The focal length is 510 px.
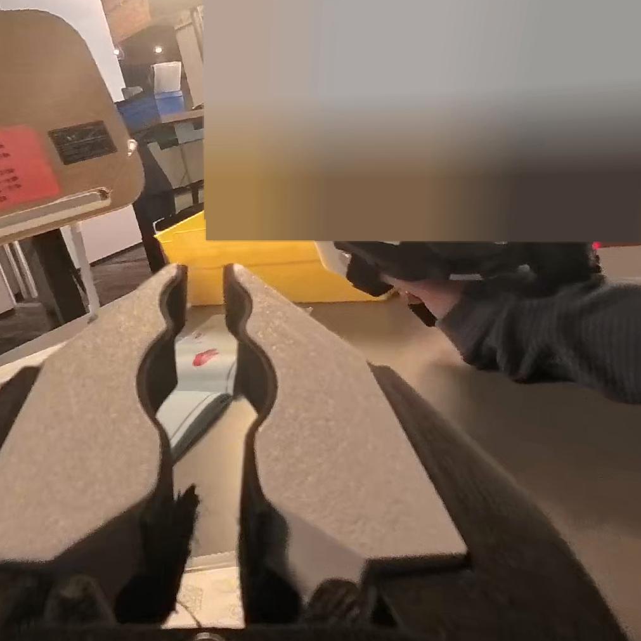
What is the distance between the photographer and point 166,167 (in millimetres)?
3475

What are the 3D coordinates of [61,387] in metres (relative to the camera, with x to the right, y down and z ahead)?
(-0.047, 0.012, 0.082)

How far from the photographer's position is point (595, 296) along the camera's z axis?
1.039 ft

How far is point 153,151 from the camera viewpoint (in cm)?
340.5

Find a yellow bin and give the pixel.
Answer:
(269, 272)

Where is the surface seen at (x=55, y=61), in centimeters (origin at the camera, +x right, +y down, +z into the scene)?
(-29.9, -28.9, 51.3)

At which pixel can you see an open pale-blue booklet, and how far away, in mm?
[200, 364], 412 mm

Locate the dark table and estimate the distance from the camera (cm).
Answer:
(591, 536), 23.1 cm

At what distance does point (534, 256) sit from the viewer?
12.28 inches

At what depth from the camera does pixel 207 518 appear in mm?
262

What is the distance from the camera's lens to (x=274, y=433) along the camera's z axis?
0.269 feet

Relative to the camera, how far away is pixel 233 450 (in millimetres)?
319

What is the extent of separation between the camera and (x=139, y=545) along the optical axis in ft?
0.215
